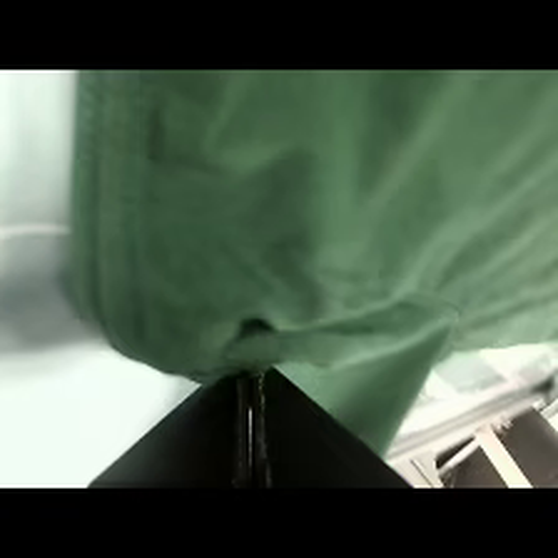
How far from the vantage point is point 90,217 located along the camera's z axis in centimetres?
11.1

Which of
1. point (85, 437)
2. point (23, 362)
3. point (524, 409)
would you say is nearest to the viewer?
point (23, 362)

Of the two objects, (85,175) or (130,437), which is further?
(130,437)

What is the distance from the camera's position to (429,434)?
0.50m

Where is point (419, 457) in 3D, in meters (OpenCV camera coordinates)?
(0.132, 0.139, 0.493)

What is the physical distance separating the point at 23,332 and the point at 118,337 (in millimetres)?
23

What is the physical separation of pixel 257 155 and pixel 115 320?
49mm

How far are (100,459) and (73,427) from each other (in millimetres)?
29

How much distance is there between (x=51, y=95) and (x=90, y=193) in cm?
2.1

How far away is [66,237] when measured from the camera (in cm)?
11.2

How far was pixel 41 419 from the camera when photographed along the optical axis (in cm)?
15.3

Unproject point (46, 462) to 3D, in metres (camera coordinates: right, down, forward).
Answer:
(-0.061, 0.049, 0.170)

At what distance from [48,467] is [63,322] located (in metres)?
0.07

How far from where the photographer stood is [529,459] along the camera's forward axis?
634mm

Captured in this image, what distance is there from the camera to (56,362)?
139 mm

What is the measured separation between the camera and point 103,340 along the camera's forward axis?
142 millimetres

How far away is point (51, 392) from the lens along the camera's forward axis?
14.6cm

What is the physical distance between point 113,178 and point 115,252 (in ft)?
0.06

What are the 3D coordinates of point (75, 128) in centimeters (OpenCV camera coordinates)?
(-2.9, -2.6, 9.6)

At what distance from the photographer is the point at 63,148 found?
0.320 feet

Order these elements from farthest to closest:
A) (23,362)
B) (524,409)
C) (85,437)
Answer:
(524,409), (85,437), (23,362)

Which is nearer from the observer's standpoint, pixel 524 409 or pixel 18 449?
pixel 18 449
